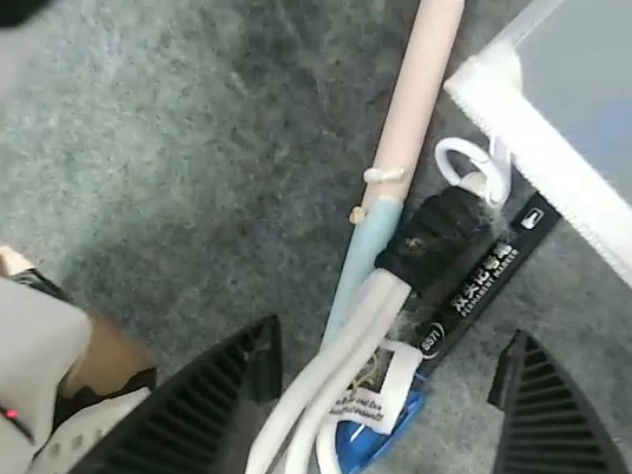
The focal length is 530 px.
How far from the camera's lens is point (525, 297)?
0.520 ft

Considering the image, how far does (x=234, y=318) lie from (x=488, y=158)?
0.306 feet

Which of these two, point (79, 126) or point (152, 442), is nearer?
point (152, 442)

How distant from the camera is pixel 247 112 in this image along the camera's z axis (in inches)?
6.63

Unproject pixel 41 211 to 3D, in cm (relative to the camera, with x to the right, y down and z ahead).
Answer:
(-9.3, -0.9, 18.4)

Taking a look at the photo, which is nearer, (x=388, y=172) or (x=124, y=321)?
(x=388, y=172)

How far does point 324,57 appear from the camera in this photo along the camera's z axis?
0.535ft

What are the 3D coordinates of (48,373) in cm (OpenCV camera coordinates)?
(-7.5, 3.8, 15.1)

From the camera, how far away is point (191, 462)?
8.6 centimetres

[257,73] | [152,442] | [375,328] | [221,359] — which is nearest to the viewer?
[152,442]

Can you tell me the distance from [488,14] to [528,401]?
110 millimetres

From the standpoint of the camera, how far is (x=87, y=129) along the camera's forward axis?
179 millimetres

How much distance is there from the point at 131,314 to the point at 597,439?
0.143 metres

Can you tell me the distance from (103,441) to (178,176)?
104 mm

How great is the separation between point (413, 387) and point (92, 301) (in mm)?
110

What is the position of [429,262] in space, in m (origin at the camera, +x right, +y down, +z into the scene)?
(0.031, 0.007, 0.145)

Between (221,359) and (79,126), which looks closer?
(221,359)

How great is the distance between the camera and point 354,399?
156mm

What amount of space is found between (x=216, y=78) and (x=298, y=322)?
0.268 feet

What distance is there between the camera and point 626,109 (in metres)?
0.150

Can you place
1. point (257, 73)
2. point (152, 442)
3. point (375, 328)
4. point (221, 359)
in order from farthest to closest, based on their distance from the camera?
point (257, 73)
point (375, 328)
point (221, 359)
point (152, 442)

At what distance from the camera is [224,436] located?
93 millimetres

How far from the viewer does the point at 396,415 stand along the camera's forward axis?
0.156 metres
